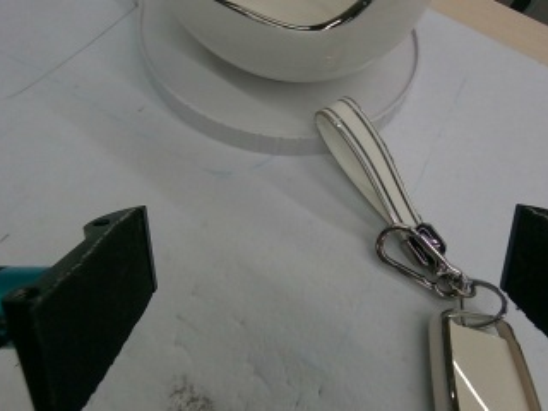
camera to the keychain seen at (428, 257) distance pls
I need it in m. 0.168 m
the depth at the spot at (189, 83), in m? 0.196 m
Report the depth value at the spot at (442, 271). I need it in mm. 166 mm
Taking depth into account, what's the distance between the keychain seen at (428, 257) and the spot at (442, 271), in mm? 8 mm
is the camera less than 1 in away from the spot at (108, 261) no
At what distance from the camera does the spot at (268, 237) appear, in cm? 17.6 cm
